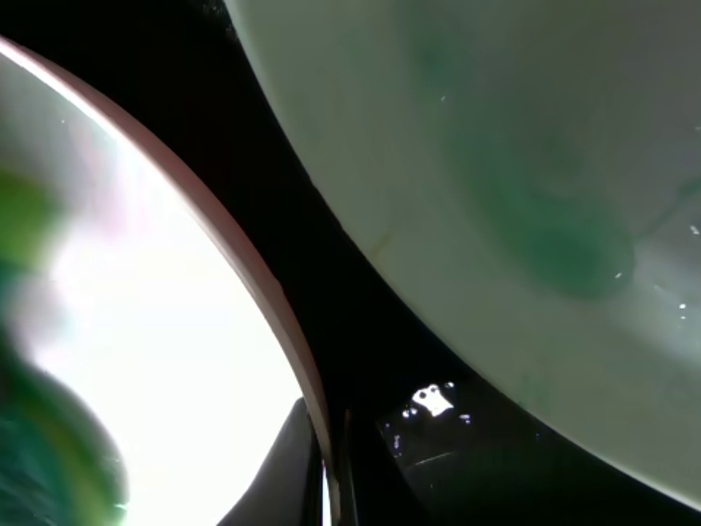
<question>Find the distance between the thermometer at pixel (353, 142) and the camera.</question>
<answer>I can't answer that: there isn't a thermometer in the photo.</answer>
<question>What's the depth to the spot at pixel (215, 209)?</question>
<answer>Somewhere near 89 millimetres.</answer>
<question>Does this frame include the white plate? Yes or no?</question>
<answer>Yes</answer>
